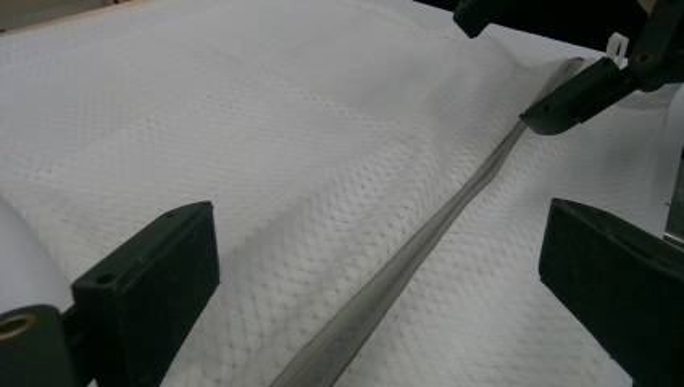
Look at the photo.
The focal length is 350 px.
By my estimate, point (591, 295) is 77 mm from the camera.
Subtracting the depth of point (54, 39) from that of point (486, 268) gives -143 mm.
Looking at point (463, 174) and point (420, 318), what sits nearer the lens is point (420, 318).
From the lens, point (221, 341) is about 146 mm away.
